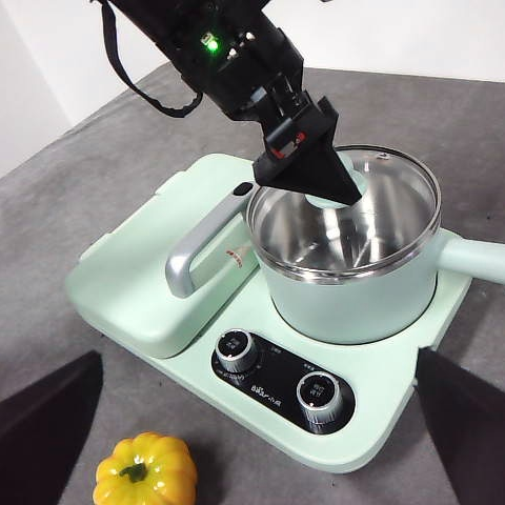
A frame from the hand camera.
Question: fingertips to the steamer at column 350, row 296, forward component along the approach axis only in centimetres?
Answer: 21.3

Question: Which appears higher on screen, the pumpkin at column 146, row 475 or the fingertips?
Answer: The fingertips

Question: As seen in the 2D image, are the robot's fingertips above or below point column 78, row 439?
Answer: Above

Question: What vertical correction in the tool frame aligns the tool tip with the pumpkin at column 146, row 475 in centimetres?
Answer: 22.5 down

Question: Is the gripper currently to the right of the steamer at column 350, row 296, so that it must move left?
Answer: No

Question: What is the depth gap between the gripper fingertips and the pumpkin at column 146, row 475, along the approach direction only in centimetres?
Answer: 17.9

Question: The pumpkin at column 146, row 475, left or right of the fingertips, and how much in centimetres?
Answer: 8.8 to the left

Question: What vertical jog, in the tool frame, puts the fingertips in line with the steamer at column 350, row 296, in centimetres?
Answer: 8.7 down

